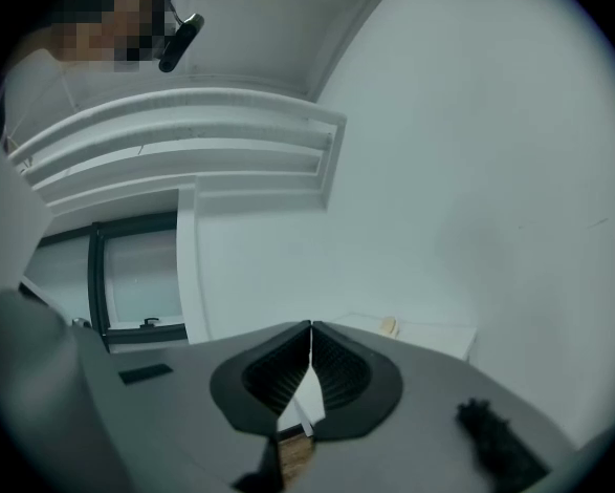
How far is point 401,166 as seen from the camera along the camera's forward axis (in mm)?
603

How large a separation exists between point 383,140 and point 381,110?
17.2 cm

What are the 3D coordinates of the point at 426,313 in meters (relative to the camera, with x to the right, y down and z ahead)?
(0.517, 0.295, 0.562)

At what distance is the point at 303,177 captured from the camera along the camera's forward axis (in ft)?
4.167

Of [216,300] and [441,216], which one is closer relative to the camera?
[441,216]

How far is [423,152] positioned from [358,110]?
54.0 centimetres

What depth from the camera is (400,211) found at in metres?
0.653

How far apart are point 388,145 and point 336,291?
947mm

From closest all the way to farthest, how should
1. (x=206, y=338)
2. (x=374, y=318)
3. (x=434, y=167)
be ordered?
(x=434, y=167) → (x=206, y=338) → (x=374, y=318)

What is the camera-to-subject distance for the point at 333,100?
3.072 feet

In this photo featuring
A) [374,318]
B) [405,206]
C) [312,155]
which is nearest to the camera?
[405,206]

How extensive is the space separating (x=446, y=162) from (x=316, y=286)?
96.3 cm

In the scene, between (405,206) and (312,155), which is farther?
(312,155)

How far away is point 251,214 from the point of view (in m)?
1.015

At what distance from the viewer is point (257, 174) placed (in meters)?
1.115

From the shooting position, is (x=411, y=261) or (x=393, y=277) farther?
(x=393, y=277)

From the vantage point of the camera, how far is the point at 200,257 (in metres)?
0.826

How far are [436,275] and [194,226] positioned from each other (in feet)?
4.092

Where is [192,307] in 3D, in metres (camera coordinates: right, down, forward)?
(-0.614, 0.329, 0.717)

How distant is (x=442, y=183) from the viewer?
457 mm

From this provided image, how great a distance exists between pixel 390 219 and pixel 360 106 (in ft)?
2.352

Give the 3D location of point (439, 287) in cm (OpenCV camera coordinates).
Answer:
(52.5, 17.0, 51.2)

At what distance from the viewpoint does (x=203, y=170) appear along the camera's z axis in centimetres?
95.2
